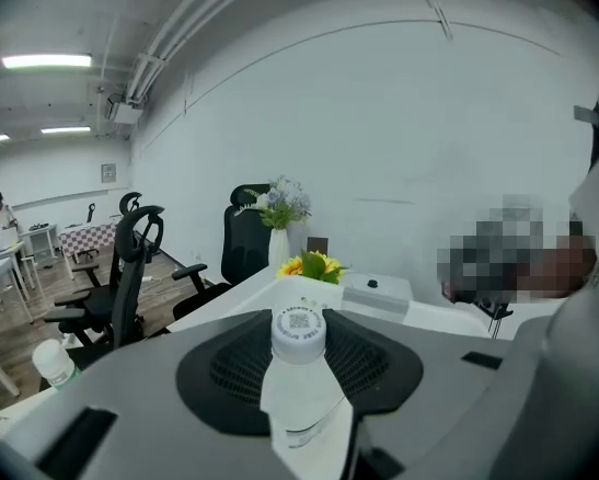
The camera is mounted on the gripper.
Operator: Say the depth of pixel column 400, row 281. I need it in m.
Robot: about 0.62 meters
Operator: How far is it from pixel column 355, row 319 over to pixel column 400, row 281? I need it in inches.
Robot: about 26 inches
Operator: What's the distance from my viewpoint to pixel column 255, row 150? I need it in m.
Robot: about 1.08 meters
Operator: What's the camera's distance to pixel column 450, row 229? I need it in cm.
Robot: about 64 centimeters
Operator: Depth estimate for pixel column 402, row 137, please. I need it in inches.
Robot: about 25 inches
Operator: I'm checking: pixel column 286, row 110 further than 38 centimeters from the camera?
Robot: yes
